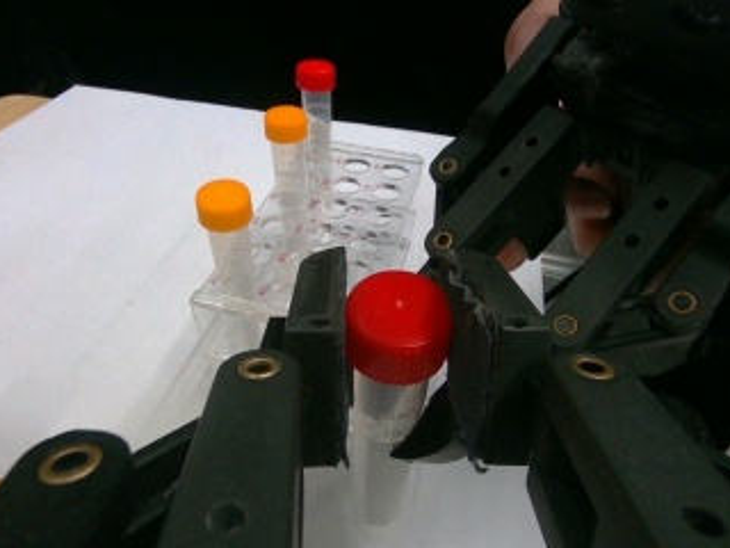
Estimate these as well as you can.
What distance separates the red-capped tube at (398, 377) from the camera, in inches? It's roughly 3.5 in from the lens.
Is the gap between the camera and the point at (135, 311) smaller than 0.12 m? no
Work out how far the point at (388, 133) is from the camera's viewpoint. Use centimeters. Approximately 48.7 cm.
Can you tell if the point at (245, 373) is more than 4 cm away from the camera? yes
